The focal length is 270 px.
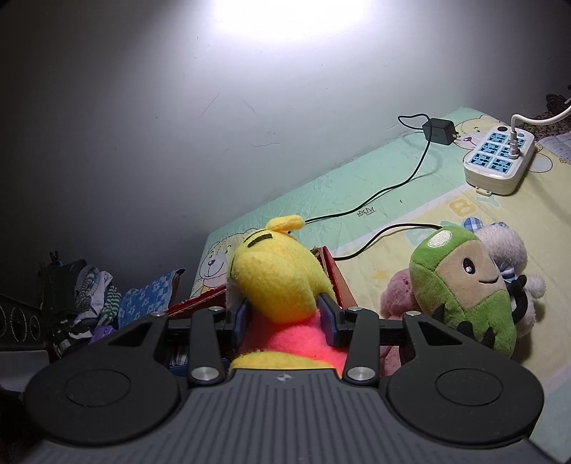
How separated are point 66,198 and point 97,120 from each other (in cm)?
28.0

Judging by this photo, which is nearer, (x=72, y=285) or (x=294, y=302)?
(x=294, y=302)

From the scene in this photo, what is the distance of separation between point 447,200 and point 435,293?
246 millimetres

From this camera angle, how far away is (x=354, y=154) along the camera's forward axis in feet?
1.910

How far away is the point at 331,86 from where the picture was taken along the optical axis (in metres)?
0.493

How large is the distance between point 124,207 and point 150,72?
36.0 centimetres

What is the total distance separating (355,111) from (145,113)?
467 millimetres

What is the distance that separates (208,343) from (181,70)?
0.563 m

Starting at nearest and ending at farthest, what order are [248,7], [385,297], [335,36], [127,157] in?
[385,297]
[248,7]
[335,36]
[127,157]

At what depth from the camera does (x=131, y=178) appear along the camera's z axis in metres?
0.577

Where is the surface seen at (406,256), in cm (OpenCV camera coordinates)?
(15.9, 3.2, 32.5)

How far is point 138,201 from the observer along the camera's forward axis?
24.19 inches

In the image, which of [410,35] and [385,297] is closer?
[385,297]

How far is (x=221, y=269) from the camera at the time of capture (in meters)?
0.522

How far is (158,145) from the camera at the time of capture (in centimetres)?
53.9

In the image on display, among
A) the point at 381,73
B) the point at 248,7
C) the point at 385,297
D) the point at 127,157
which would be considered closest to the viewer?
the point at 385,297

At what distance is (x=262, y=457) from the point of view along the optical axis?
3.3cm

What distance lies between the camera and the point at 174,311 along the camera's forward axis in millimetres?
263

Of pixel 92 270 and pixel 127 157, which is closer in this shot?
pixel 127 157

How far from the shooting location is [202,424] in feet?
0.129

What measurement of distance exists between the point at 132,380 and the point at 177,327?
39mm

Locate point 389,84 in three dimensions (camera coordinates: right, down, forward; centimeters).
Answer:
(22.6, -32.4, 48.8)

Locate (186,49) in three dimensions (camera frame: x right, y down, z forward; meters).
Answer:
(-0.205, -0.375, 0.423)
